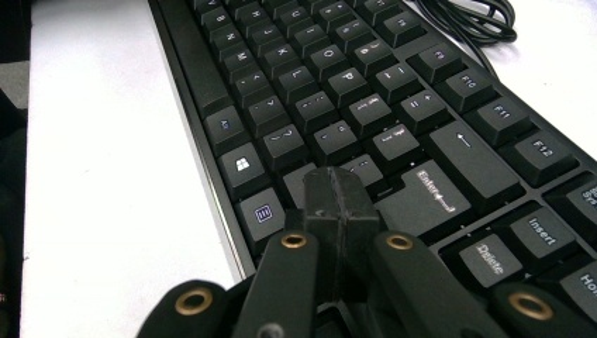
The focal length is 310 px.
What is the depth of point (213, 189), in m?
0.13
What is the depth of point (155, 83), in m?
0.18
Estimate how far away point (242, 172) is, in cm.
12.4
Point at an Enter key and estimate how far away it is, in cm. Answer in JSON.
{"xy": [428, 193], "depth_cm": 10.7}
